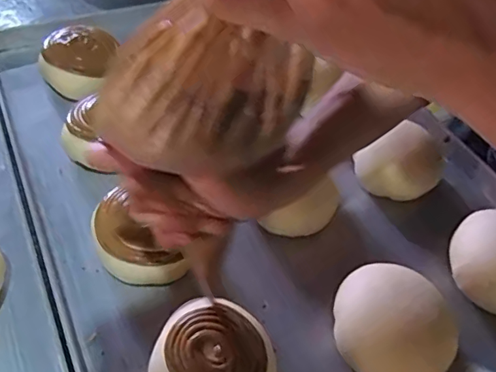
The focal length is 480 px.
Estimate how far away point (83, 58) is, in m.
0.546
